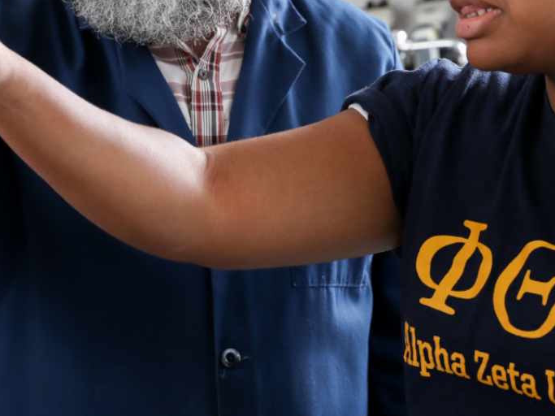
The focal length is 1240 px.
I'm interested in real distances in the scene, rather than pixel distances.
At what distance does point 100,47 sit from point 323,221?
1.13 feet

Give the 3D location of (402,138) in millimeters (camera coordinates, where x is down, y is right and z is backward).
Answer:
(-65, 115, -1153)

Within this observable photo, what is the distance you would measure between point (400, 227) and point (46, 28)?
432 mm

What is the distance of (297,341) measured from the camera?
128 centimetres

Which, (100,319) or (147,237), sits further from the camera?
(100,319)

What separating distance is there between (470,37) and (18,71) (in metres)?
0.39

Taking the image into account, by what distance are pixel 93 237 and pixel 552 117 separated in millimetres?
450

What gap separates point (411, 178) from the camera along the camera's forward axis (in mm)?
1146

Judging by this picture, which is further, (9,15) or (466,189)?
(9,15)

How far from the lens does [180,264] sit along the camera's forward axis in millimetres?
1239

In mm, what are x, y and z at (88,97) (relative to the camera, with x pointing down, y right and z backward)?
(-116, -198, -1285)

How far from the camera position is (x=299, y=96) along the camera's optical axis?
1340mm

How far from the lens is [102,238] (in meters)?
1.21

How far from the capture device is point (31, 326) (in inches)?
48.4

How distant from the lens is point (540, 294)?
99 cm

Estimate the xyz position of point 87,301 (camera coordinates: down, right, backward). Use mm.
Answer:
(92, -187, -1217)

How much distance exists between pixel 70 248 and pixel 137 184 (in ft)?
0.85

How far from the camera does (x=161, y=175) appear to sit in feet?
3.30

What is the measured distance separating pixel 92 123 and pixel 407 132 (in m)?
0.35

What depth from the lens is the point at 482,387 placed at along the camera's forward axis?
3.36 feet
